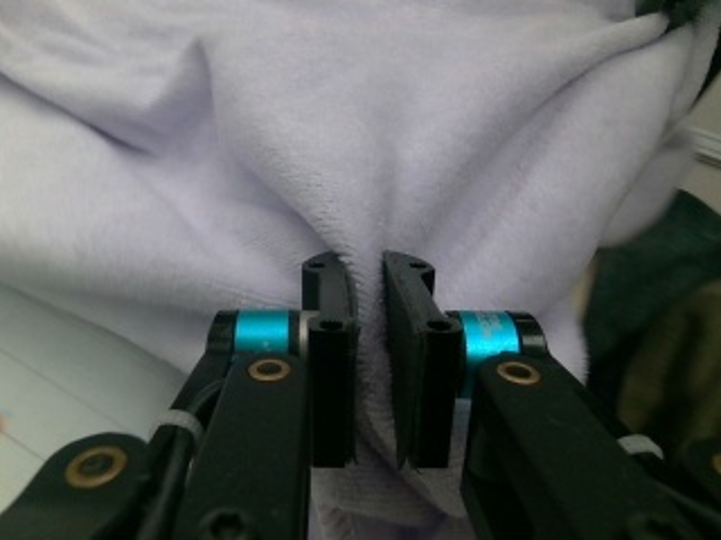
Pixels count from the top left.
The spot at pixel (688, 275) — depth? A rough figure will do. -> around 32 cm
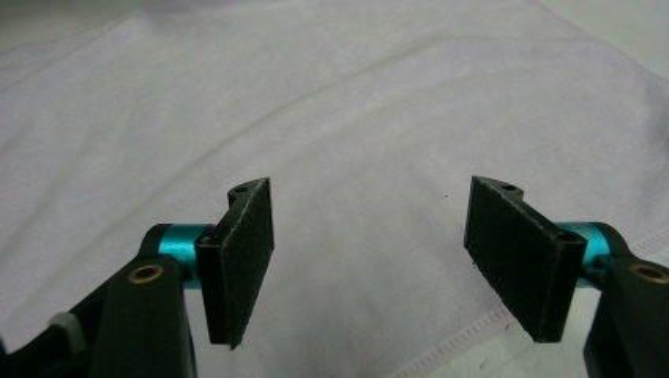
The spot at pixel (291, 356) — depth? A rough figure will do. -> around 14 cm
